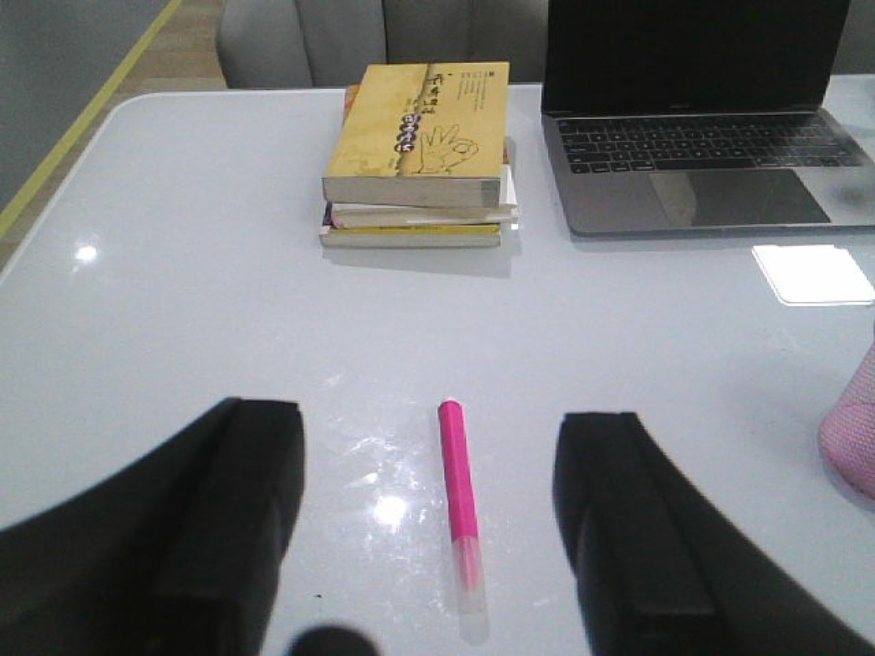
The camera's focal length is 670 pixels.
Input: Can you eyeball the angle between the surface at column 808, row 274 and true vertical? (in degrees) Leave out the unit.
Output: 90
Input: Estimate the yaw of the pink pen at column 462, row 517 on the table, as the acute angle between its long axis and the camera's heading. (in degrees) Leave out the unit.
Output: 4
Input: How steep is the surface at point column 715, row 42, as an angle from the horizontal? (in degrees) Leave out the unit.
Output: 82
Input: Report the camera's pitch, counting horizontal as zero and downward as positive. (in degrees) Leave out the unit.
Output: 46
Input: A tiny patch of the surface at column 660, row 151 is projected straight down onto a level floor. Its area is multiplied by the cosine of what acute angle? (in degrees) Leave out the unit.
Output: 0
